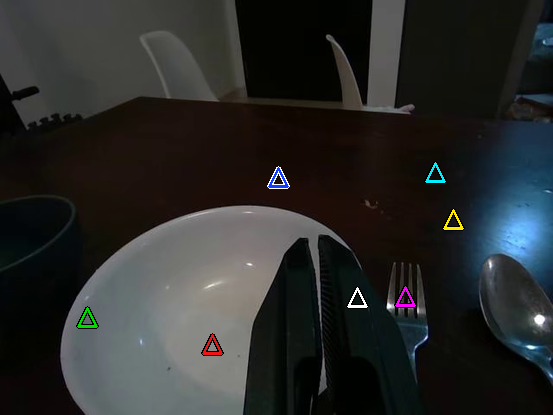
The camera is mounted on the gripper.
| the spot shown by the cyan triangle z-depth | 0.408 meters |
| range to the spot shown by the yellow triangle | 0.327 meters |
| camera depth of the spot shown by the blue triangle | 0.431 meters |
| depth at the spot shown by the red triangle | 0.224 meters |
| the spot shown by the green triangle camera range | 0.204 meters |
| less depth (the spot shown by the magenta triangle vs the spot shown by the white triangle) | the spot shown by the white triangle |
